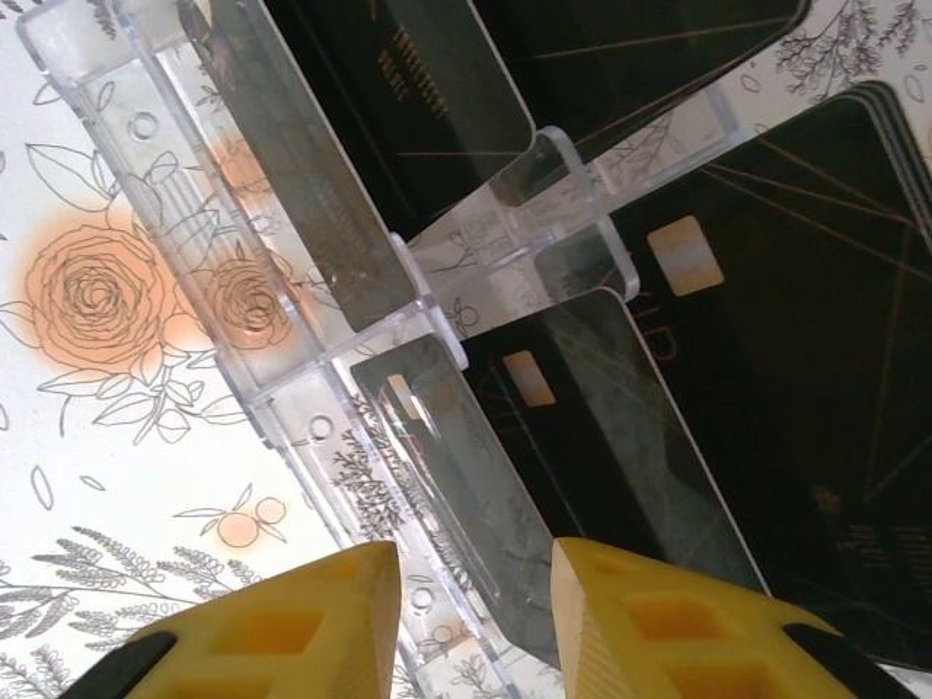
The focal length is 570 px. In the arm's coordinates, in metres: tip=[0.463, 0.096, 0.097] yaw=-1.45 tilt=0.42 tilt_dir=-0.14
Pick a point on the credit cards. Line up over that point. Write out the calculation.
Credit cards: at (814, 290)
Where the gripper would land: (443, 459)
Error right in the picture ≈ 0.043 m
Error up in the picture ≈ 0.043 m
Picture right, in the arm's axes = (cos(yaw), sin(yaw)) = (cos(-1.45), sin(-1.45)) = (0.121, -0.993)
Picture up, in the arm's axes = (-sin(yaw), cos(yaw)) = (0.993, 0.121)
Move = error right · picture right + error up · picture up = 0.043 · (0.121, -0.993) + 0.043 · (0.993, 0.121) = (0.048, -0.037) m
New position = tip + move = (0.463, 0.096) + (0.048, -0.037) = (0.511, 0.059) m
Distance to move = √(0.048² + (-0.037)²) = 0.061 m
Already lined up (within 0.02 m)? 0.061 ≥ 0.02, so no
